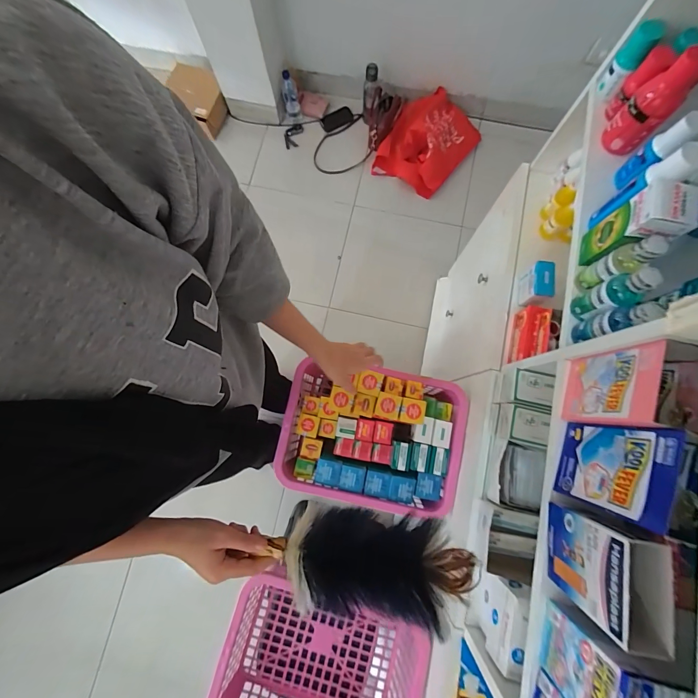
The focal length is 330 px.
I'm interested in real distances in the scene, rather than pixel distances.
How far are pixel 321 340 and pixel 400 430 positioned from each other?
1.518 feet

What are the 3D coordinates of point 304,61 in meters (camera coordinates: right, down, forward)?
(-0.214, -1.381, 1.610)

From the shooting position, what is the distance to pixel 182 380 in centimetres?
27.2

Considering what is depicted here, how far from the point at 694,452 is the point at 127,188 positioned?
1.747 ft

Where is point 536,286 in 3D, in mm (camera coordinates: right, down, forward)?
(373, -124, 663)

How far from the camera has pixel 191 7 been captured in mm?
1230

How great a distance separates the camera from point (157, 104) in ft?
0.651

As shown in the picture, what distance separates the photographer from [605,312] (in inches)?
17.11

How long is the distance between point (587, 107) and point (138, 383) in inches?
32.26

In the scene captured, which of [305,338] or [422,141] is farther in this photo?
[422,141]

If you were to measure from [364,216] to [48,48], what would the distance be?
4.935ft

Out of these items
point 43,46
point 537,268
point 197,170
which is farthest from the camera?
point 537,268

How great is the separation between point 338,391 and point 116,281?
0.550 metres

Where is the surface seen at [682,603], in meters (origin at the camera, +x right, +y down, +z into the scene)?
(0.394, 0.300, 0.395)

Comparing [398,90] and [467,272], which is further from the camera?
[398,90]

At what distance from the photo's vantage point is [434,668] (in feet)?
2.385

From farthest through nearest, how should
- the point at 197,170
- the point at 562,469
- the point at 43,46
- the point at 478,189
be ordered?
the point at 478,189
the point at 562,469
the point at 197,170
the point at 43,46

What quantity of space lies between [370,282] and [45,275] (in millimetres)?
1381

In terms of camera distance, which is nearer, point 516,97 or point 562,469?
point 562,469

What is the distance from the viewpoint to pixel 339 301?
1462mm

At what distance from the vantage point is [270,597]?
829 mm

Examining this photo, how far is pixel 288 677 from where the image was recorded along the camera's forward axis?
0.792m

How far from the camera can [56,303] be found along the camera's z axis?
0.181m
